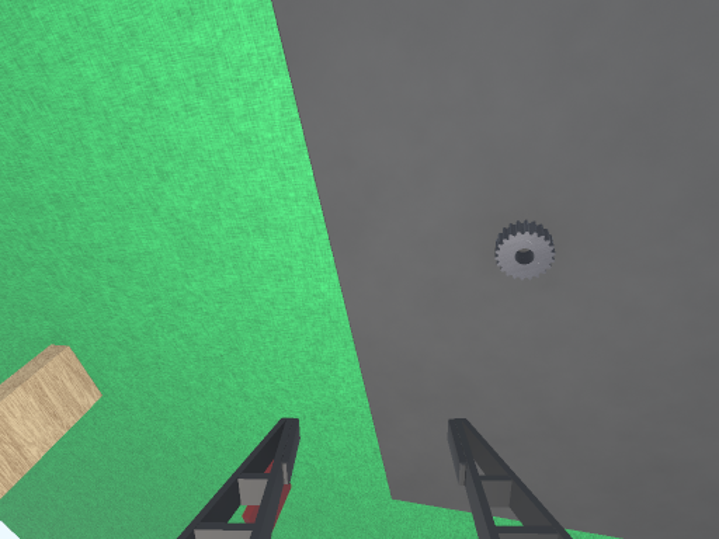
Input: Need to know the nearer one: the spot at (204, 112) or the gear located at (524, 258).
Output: Between the spot at (204, 112) and the gear located at (524, 258), the one that comes first in depth is the gear located at (524, 258).
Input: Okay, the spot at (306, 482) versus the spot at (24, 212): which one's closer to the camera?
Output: Between the spot at (306, 482) and the spot at (24, 212), the one that comes first in depth is the spot at (24, 212).
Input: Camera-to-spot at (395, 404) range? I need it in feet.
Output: The distance from the camera to the spot at (395, 404) comes out to 1.6 ft.
